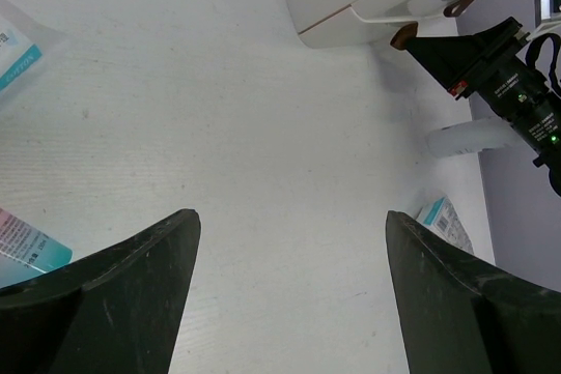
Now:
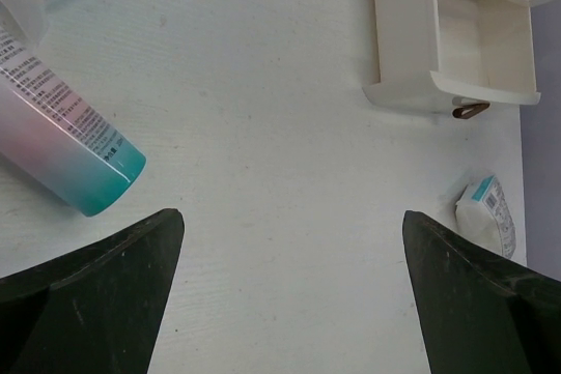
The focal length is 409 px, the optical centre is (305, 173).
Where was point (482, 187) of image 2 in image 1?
[434, 209]
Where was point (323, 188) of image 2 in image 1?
[266, 239]
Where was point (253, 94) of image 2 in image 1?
[185, 164]
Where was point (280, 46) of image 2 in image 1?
[209, 113]
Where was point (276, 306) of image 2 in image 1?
[228, 360]
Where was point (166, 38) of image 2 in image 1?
[90, 129]
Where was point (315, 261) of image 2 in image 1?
[265, 310]
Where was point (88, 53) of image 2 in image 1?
[12, 158]
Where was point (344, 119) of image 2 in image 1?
[283, 169]
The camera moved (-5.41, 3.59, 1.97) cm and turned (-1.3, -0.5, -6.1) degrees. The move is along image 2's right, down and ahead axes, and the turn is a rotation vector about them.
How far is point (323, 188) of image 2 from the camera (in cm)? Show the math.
Same point in image 1: (266, 239)
Lens distortion: small
With the camera's turn undone = (266, 239) rotated by (1.3, 0.5, 6.1) degrees = (263, 225)
Shift in x = 263 − 323 = -60 px
Pixels from centre = 263 − 305 = -42 px
Depth = (focal length × move right − pixels from centre × move ahead) ÷ shift = (409 × (-5.41) − (-42) × 1.97) ÷ (-60) = (-2212.69 − (-82.74)) ÷ (-60) = -2129.95 ÷ (-60) = 35.5 cm
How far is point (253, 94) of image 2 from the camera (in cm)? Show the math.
Same point in image 1: (185, 164)
Lens distortion: small
With the camera's turn undone = (185, 164) rotated by (1.3, 0.5, 6.1) degrees = (191, 142)
Shift in x = 191 − 253 = -62 px
Pixels from centre = 191 − 305 = -114 px
Depth = (focal length × move right − pixels from centre × move ahead) ÷ shift = (409 × (-5.41) − (-114) × 1.97) ÷ (-62) = (-2212.69 − (-224.58)) ÷ (-62) = -1988.11 ÷ (-62) = 32.1 cm
